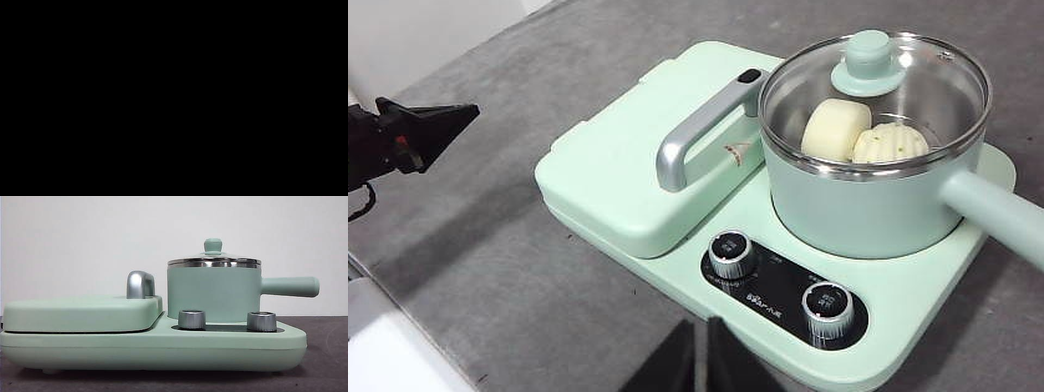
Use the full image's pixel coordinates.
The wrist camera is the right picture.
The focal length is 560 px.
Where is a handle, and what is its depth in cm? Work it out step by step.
Location: (1012, 224)
Edges: (1001, 243), (1024, 198)
Size in the image = sqrt((1024 - 1001)**2 + (243 - 198)**2) = 51 px
Real size ~ 3.0 cm
Depth = focal length * real size / size in the image = 560 * 3.0 / 51 = 32.9 cm
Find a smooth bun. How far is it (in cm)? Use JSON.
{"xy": [837, 128], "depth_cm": 41.7}
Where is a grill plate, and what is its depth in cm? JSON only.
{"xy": [651, 172], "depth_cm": 47.6}
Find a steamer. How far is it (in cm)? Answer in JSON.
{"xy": [875, 172], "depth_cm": 35.2}
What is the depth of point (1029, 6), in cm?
68.9
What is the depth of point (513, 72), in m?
0.840
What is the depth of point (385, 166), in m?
0.493
